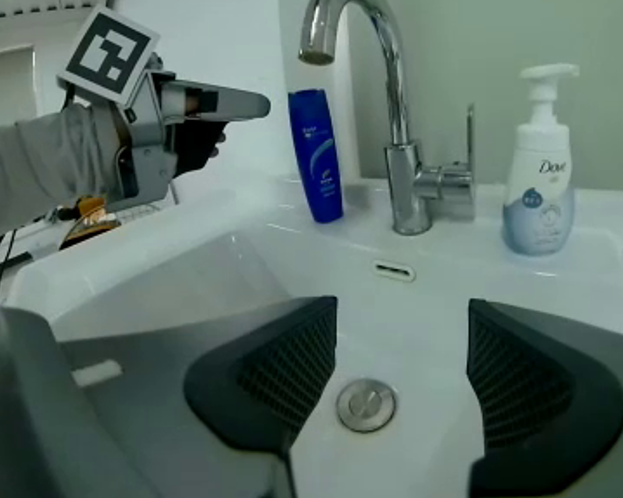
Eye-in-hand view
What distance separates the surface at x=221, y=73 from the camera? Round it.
0.57 metres
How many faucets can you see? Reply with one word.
One
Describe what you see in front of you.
I'm looking down into a white sink with a round metal drain and a chrome faucet behind it. A dark blue bottle stands to the left of the faucet, and a white and light blue Dove pump bottle stands to the right. My open gripper jaws are in the foreground, and at the upper left there is another gripper-like device with a black-and-white square marker, next to a sleeved arm.
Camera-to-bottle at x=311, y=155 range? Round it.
0.33 metres
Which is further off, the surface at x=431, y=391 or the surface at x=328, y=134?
the surface at x=328, y=134
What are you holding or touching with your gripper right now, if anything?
My gripper is open and isn't holding anything.
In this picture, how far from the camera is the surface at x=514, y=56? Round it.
0.23 metres
